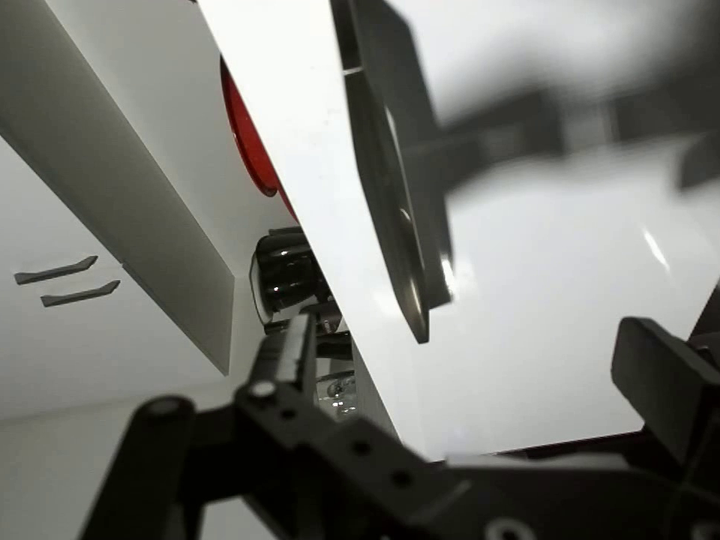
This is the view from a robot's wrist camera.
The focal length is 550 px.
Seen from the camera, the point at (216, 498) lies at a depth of 11.3 centimeters.
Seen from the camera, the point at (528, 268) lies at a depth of 27.2 centimeters.
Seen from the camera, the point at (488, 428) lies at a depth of 43.0 centimeters.
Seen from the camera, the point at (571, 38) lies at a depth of 17.3 centimeters.
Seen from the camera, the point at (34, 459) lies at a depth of 144.6 centimeters.
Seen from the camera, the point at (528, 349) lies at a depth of 33.6 centimeters.
